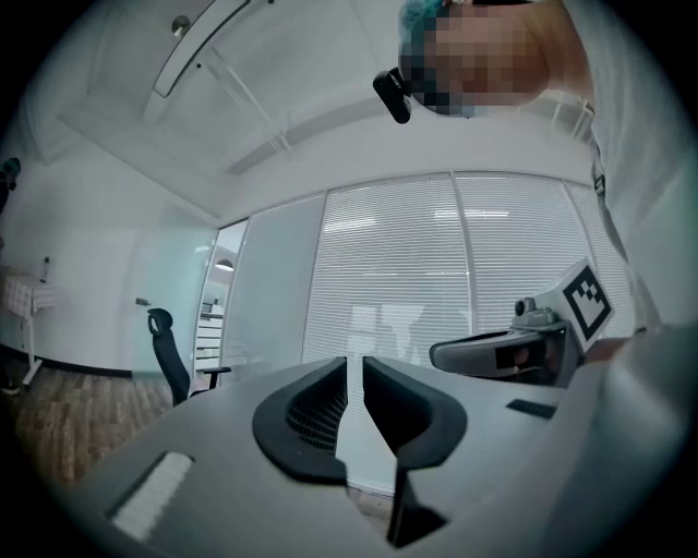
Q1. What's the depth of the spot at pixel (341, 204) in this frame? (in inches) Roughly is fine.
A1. 52 in

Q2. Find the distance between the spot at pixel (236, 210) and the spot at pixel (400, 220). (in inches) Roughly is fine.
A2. 96 in

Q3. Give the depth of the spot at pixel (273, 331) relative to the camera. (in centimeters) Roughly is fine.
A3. 128 cm

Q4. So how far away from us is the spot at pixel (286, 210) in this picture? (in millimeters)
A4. 1616 mm

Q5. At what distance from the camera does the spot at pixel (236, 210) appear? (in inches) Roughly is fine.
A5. 84 in

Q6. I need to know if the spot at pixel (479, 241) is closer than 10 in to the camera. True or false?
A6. false

